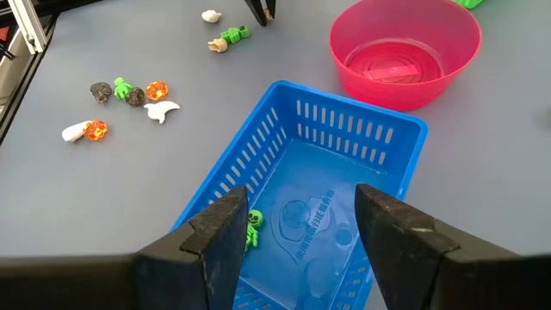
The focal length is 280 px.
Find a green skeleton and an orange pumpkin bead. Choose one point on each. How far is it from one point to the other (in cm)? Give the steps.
Green skeleton: pixel (255, 215), depth ≈ 21.1 cm
Orange pumpkin bead: pixel (96, 127), depth ≈ 29.9 cm
Gap across the image ≈ 19.1 cm
Depth gap = 29.9 − 21.1 = 8.8 cm
Straight-line distance = √(gap across the image² + depth gap²) = √(19.1² + 8.8²) = 21.0 cm
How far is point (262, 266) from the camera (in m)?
0.201
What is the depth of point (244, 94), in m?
0.297
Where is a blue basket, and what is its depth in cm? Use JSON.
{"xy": [318, 143], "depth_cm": 24.0}
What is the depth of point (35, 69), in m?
0.392
